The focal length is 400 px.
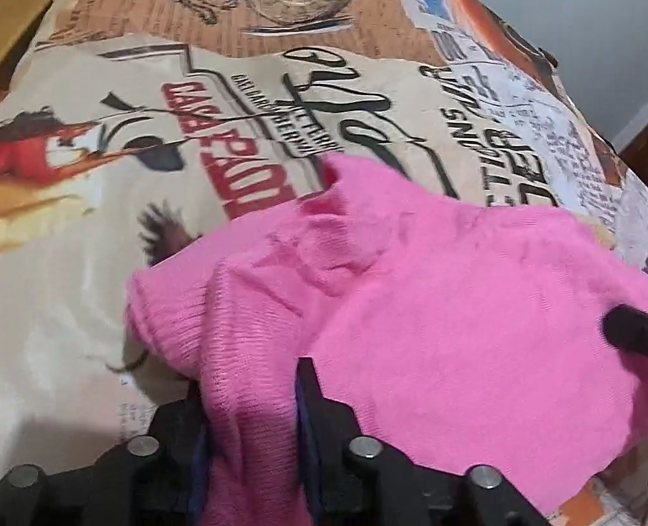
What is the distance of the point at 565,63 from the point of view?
1.480 metres

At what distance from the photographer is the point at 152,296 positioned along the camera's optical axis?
0.120m

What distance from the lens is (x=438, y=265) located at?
0.509 feet

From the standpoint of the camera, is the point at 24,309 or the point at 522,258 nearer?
the point at 24,309

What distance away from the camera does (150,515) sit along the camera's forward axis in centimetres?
5.8

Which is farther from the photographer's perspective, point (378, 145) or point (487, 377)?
point (378, 145)

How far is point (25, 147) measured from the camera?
0.567 feet

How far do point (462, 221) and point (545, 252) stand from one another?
1.70 inches

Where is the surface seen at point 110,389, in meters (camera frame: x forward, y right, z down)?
(0.135, -0.083, 0.051)

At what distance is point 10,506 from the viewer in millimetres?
43

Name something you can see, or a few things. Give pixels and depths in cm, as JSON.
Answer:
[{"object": "bed cover", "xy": [26, 340], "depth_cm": 12.5}, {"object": "pink knit sweater", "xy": [447, 321], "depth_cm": 14.3}]

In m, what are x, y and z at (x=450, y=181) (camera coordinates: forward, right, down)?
(0.237, 0.080, -0.051)

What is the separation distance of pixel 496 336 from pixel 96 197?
18.5 centimetres

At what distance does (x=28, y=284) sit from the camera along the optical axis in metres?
0.134

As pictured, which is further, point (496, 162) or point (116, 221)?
point (496, 162)

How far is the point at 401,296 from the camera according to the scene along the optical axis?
145mm

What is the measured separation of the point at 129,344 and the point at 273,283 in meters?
0.070

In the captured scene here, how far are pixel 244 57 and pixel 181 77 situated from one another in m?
0.074
